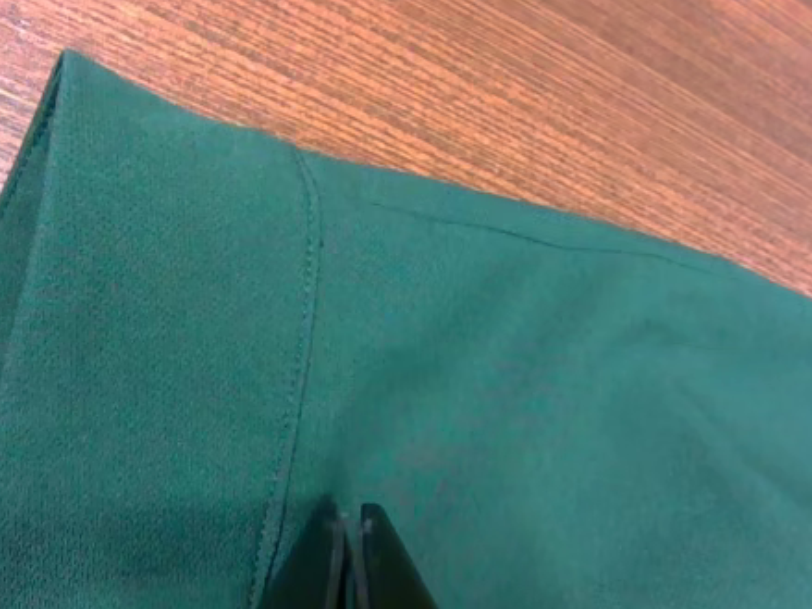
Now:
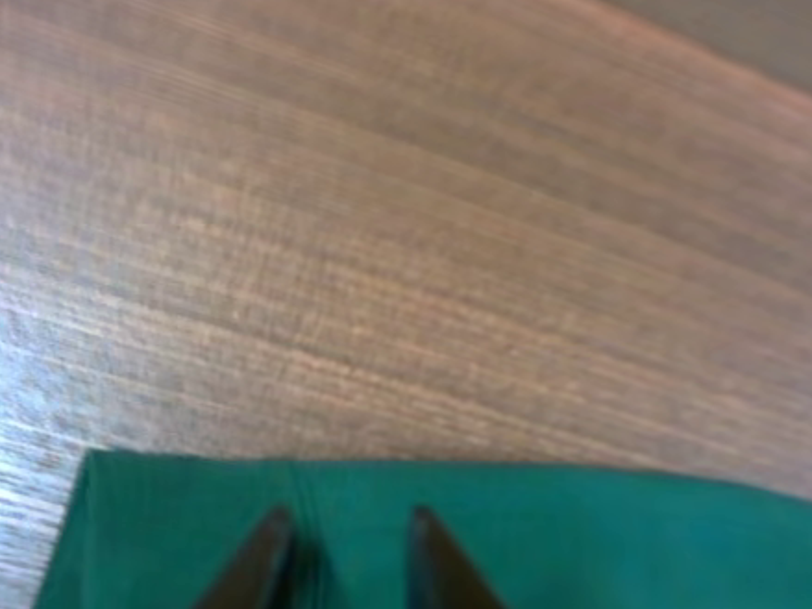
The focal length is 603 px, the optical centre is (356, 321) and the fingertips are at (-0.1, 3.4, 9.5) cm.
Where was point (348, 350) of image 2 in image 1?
[287, 63]
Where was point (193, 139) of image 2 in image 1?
out of view
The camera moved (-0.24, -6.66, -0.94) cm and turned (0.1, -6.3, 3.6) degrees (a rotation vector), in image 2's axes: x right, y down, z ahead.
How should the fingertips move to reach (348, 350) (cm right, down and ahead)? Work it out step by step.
In image 1: (287, 63)
Lens distortion: small
Without the rotation = (287, 63) rotated by (-0.1, 6.3, -3.6) degrees = (338, 69)
Disparity in y = 69 − 350 = -281 px
Pixels from centre = 69 − 321 = -252 px
Depth = (focal length × move down − pixels from centre × move ahead) / disparity = (603 × (-6.66) − (-252) × (-0.94)) / (-281) = (-4015.98 − 236.88) / (-281) = -4252.86 / (-281) = 15.1 cm
Right of the camera = (x − centre x) × depth / focal length = (348 − 356) × 15.1 / 603 = -0.2 cm
Down from the camera = (y − centre y) × depth / focal length = (350 − 321) × 15.1 / 603 = 0.7 cm
From the fingertips = (right, down, depth) − fingertips = (-0.2, 0.7, 15.1) − (-0.1, 3.4, 9.5) = (-0.1, -2.7, 5.6) cm
Between the fingers? no
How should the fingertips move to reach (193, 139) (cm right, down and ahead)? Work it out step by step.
In image 1: out of view, so can't triangulate
Estimated depth ≈ 16.2 cm
Right of the camera = (x − centre x) × depth / focal length = (193 − 356) × 16.2 / 603 = -4.4 cm
Down from the camera = (y − centre y) × depth / focal length = (139 − 321) × 16.2 / 603 = -4.9 cm
From the fingertips = (right, down, depth) − fingertips = (-4.4, -4.9, 16.2) − (-0.1, 3.4, 9.5) = (-4.3, -8.3, 6.7) cm
Between the fingers? no
